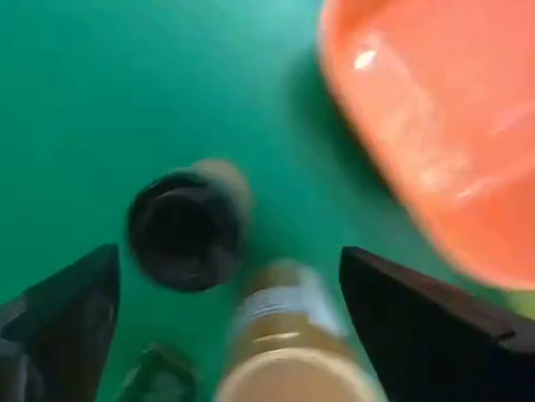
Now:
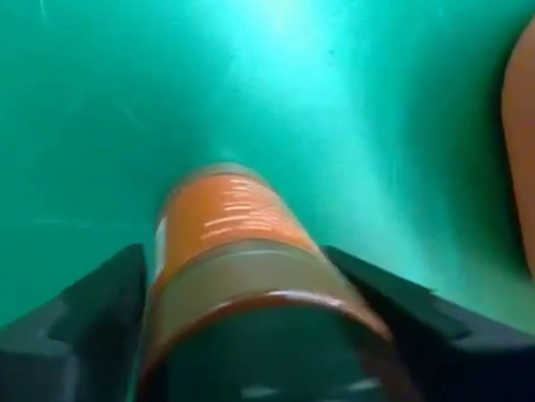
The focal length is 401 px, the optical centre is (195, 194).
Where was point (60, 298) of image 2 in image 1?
on the gripper
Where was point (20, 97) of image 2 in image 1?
[94, 141]
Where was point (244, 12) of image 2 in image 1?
[198, 75]
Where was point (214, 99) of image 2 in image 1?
[191, 123]
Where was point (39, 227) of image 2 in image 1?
[110, 211]
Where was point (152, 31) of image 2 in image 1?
[153, 94]
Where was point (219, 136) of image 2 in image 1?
[198, 142]
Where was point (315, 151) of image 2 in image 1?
[255, 141]
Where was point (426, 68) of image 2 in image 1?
[309, 80]
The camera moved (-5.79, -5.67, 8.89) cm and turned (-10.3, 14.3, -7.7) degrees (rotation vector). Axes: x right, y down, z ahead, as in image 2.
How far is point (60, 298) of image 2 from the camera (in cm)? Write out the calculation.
In image 1: it moves with the camera, so can't triangulate
Estimated depth: about 7.3 cm
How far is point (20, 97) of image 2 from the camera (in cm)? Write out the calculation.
In image 1: (94, 141)
Lens distortion: small
Without the rotation = (94, 141) rotated by (10.3, -14.3, 7.7) degrees = (-15, 32)
Shift in y = 32 - 97 = -65 px
Pixels from centre = 32 - 194 = -162 px
Depth = (focal length * move down - pixels from centre * move ahead) / shift = (401 * (-5.67) - (-162) * 8.89) / (-65) = (-2273.67 - (-1440.18)) / (-65) = -833.49 / (-65) = 12.8 cm
